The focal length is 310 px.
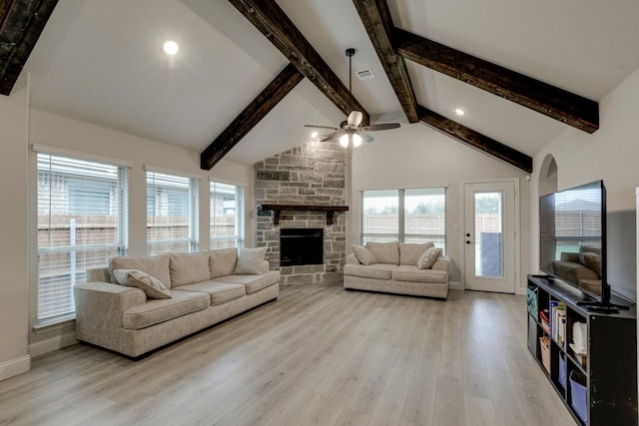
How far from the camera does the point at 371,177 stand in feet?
21.6

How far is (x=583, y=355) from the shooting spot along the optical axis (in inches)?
81.0

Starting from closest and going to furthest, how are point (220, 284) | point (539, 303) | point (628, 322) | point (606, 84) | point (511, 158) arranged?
1. point (628, 322)
2. point (606, 84)
3. point (539, 303)
4. point (220, 284)
5. point (511, 158)

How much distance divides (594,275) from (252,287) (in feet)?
12.1

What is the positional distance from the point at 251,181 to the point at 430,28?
4.35 metres

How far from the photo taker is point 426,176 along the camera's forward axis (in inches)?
242

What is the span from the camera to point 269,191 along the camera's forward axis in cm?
633

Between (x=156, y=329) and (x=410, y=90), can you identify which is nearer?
(x=156, y=329)

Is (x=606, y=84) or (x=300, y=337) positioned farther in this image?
(x=300, y=337)

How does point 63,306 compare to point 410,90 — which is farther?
point 410,90

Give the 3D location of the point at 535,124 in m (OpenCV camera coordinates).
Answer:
(2.65, -1.09, 3.81)

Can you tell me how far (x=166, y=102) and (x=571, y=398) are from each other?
471cm

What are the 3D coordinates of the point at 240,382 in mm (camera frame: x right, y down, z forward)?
(-648, 1386, 2539)

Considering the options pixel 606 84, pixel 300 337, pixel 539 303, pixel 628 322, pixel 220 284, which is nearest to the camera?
pixel 628 322

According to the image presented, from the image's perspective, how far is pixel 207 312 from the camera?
12.0ft

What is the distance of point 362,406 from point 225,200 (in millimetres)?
4464

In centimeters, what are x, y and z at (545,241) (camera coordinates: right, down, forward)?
(224, 29, 307)

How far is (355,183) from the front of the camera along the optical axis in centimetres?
671

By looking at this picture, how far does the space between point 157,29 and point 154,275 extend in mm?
2667

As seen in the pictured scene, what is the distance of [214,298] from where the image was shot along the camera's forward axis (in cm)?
376

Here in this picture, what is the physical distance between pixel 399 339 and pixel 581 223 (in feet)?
6.71

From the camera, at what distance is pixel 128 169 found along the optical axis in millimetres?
3994

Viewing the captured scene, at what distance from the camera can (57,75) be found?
285 cm
